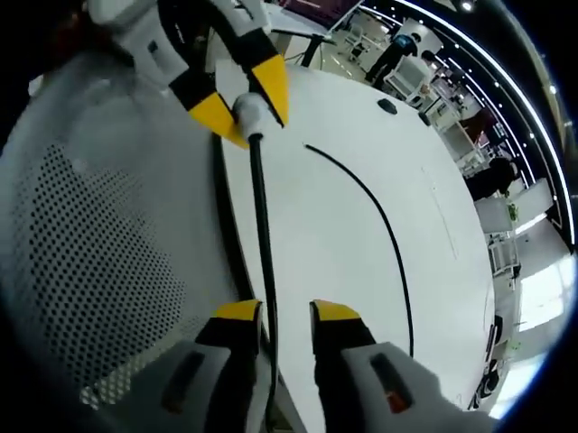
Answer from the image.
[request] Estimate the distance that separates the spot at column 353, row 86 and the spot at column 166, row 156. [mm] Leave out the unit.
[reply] 668
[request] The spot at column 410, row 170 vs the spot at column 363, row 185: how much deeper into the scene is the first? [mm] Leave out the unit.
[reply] 102
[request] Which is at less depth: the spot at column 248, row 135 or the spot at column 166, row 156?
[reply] spot at column 248, row 135
